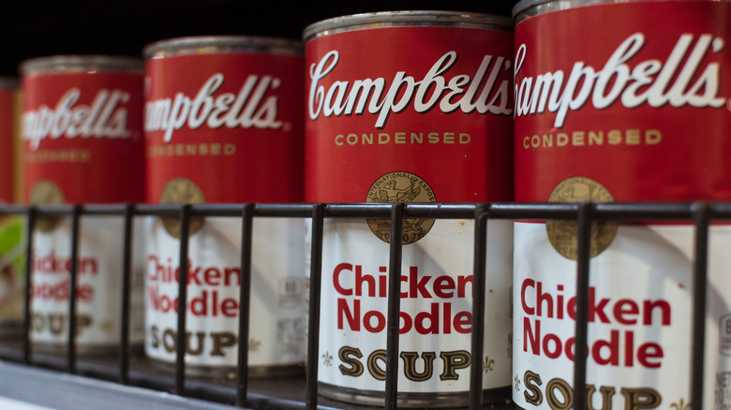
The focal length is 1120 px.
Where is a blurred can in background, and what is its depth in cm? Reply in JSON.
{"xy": [82, 173], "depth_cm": 37.9}
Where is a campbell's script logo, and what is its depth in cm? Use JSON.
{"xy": [625, 80], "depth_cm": 26.4}
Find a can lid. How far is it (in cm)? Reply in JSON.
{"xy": [406, 21], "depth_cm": 29.2}
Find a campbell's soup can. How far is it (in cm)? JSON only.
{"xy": [411, 152], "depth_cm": 29.3}
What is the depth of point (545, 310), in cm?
27.6
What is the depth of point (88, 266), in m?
0.38
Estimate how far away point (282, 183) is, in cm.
33.9
